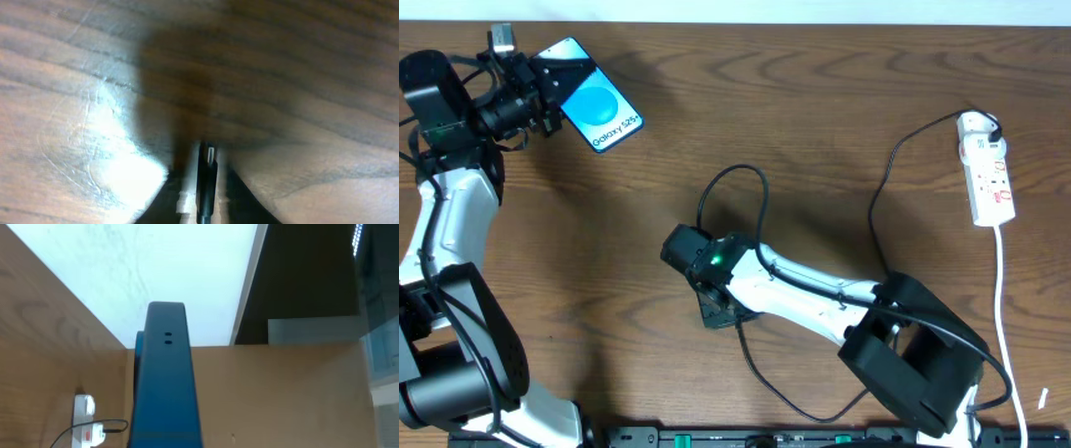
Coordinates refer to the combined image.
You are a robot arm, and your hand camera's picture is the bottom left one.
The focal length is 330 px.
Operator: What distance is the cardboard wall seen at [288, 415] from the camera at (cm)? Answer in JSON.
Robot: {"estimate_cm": 104.1}
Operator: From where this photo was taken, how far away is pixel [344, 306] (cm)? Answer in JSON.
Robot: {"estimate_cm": 106.8}
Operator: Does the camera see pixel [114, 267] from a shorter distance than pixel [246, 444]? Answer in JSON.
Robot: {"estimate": true}
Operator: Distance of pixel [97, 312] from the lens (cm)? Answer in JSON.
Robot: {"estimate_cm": 80.8}
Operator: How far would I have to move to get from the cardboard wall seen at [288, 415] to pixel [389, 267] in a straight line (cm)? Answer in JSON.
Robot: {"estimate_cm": 243.8}
